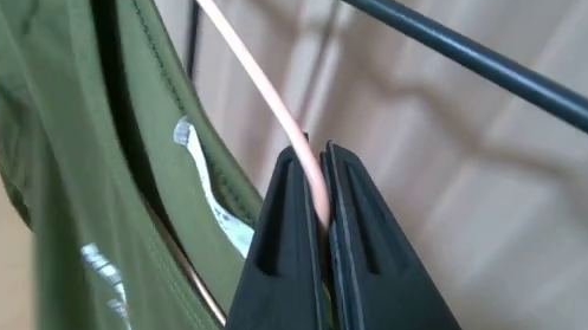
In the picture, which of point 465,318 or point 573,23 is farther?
point 465,318

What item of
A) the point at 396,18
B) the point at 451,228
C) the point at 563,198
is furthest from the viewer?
the point at 451,228

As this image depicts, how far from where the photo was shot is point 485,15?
0.469 meters

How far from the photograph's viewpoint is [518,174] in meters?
0.510

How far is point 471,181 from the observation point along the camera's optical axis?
1.895ft

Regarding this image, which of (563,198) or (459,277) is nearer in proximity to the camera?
(563,198)

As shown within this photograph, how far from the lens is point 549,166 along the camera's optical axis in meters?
0.476

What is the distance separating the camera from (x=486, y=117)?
0.526 meters

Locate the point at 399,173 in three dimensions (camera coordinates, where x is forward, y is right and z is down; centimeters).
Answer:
(64.0, 17.7, 1.5)

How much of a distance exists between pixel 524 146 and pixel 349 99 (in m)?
0.290

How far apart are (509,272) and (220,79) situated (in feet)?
2.321

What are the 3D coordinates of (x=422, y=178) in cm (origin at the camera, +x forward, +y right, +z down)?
(63.1, 21.3, 2.2)

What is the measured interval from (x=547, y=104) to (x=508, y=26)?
21.4 centimetres

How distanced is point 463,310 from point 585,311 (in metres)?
0.191

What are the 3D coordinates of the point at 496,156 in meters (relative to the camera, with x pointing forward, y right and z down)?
(0.534, 0.283, -0.011)

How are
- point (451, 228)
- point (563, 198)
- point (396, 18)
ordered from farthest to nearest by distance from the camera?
point (451, 228) > point (563, 198) > point (396, 18)

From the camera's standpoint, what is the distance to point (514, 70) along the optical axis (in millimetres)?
303

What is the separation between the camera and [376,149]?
0.669m

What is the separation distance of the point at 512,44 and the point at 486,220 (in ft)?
0.833

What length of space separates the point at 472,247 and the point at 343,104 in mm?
319

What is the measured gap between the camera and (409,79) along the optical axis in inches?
23.00

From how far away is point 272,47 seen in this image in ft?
2.598

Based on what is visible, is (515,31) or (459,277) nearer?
(515,31)
